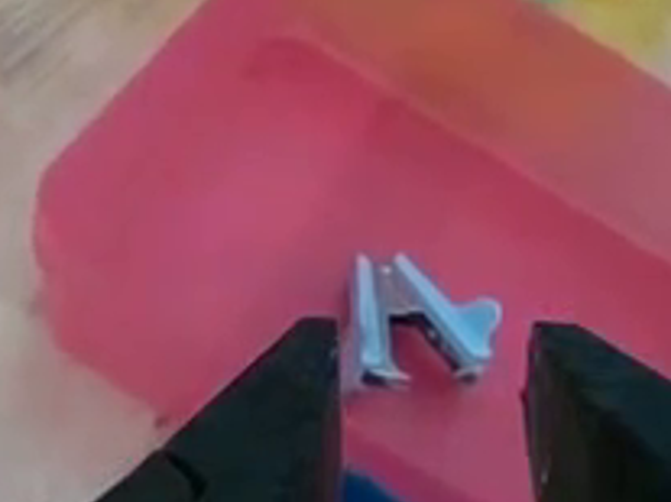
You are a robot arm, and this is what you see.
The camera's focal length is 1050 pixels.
### How much distance separates the camera from the point at 361,205?
(a) 38.4 cm
(b) 130.9 cm
(c) 241.6 cm
(d) 70.9 cm
(a) 38.4 cm

### The point at 497,370 and the point at 264,461: distance?
(a) 29.8 cm
(b) 14.8 cm
(a) 29.8 cm

### Give an estimate of the distance between the point at 380,399 and the point at 361,205.
(a) 1.8 cm
(b) 7.6 cm
(c) 3.7 cm
(b) 7.6 cm

### Please compute the straight-line distance between the point at 649,357 and the point at 8,306.
(a) 46.4 cm
(b) 22.8 cm
(b) 22.8 cm

### Which one is closer to the lens, the point at 264,461 or the point at 649,357, in this image?
(a) the point at 264,461
(b) the point at 649,357
(a) the point at 264,461

### Does the point at 380,399 lie beyond 14 cm of the camera?
(a) No
(b) Yes
(b) Yes

### Please compare the point at 8,306 and the point at 241,79 and say which is nearer to the camera.
(a) the point at 241,79
(b) the point at 8,306
(b) the point at 8,306

